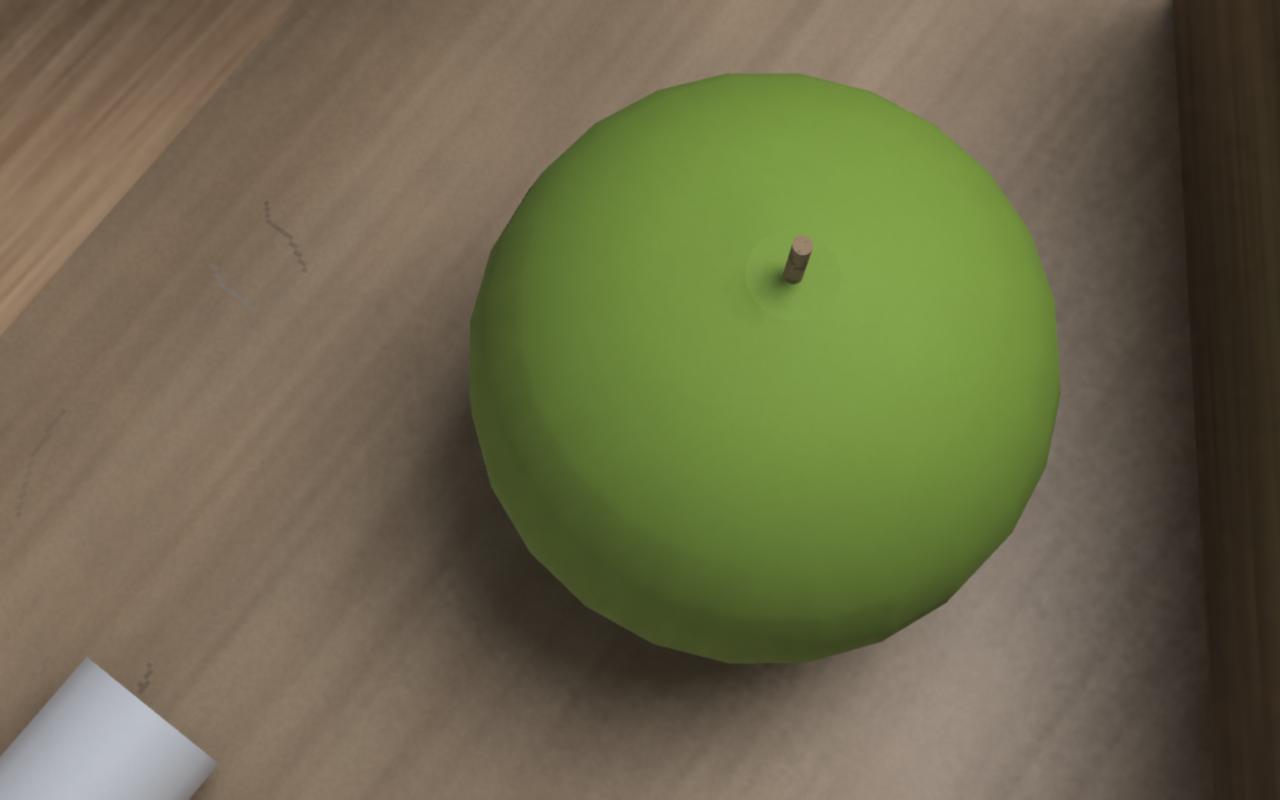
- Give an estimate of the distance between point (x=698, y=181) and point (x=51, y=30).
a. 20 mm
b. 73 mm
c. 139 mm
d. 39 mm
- c
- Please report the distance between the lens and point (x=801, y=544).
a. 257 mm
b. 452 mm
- a
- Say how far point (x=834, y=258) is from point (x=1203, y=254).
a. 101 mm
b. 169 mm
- a
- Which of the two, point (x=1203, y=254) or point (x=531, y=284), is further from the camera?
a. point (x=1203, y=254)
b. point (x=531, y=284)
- a
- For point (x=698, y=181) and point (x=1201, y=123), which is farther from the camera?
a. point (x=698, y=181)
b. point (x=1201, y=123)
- b
